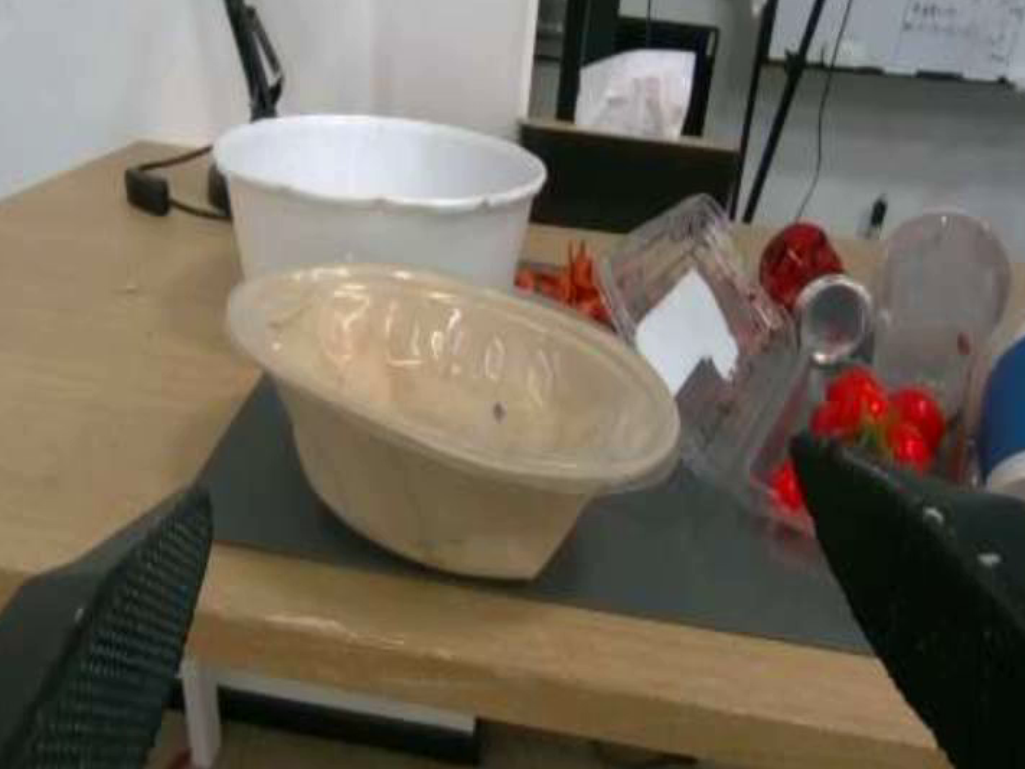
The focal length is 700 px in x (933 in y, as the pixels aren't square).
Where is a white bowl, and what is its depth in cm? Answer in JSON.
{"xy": [450, 212], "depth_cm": 38.0}
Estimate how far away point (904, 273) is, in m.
0.47
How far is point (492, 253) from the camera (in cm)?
41.4
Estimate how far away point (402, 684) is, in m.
0.27
